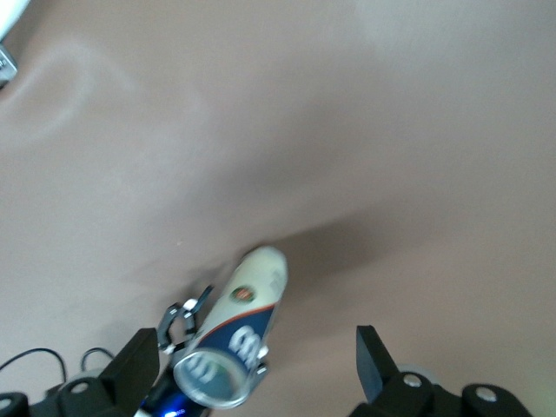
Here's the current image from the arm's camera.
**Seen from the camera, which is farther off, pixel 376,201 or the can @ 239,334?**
Pixel 376,201.

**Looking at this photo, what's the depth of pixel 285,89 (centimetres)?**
~39.3 cm.

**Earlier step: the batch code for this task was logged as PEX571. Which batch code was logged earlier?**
The batch code logged earlier was PEX571.

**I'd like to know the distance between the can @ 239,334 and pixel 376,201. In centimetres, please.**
~23.3 cm.

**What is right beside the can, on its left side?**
A small dark claw-like gripper is right beside the can on its left.

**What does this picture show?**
A white and blue can is held by a small dark gripper over a plain beige surface, with the black fingers of another gripper at the bottom edge.

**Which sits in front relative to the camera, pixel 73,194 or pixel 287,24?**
Pixel 287,24.

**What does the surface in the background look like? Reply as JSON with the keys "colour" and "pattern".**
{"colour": "beige", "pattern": "plain"}

